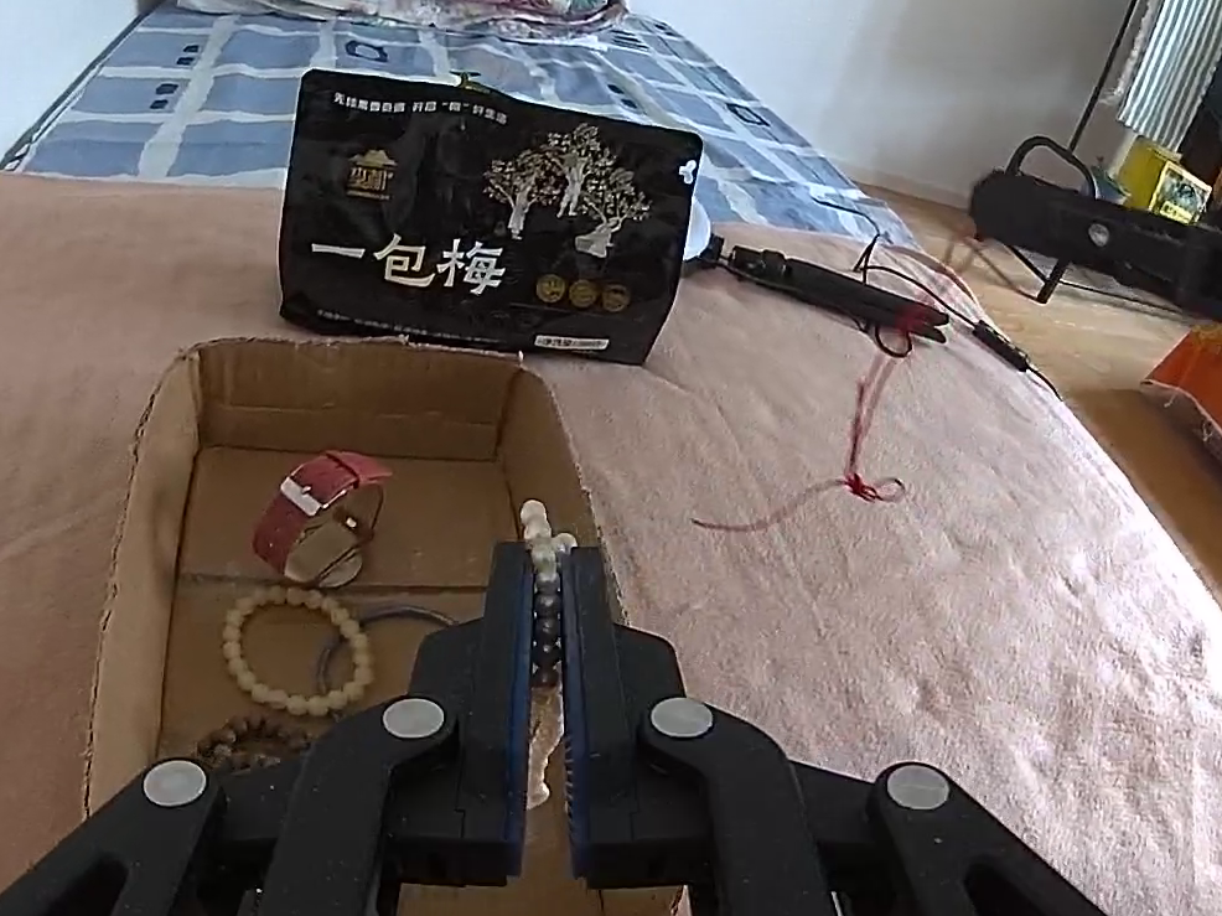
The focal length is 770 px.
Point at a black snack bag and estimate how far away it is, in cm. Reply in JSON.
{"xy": [459, 215], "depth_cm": 42.6}
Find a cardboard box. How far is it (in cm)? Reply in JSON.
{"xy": [465, 427], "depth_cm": 37.3}
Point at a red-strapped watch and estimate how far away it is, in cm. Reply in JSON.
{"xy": [321, 555], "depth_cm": 30.7}
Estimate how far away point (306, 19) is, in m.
1.007
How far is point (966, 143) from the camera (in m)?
2.016
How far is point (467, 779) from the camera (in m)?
0.074
